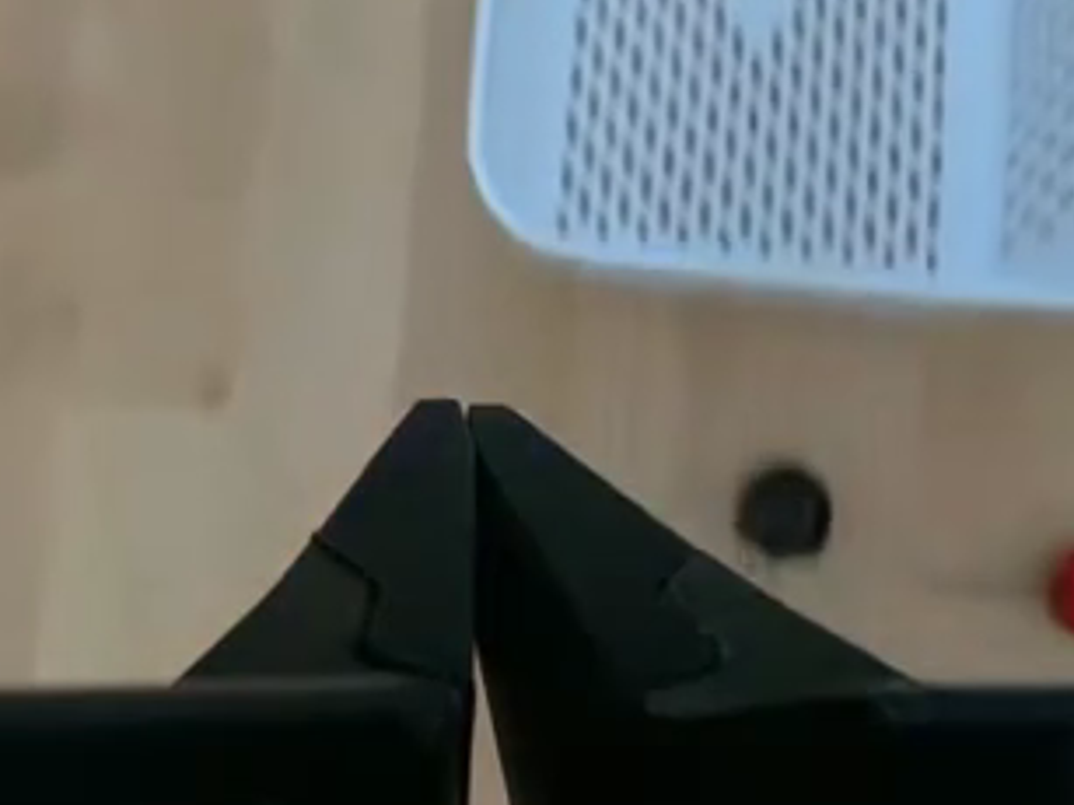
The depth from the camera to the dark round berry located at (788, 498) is 28 cm.
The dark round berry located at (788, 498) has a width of 2 cm.
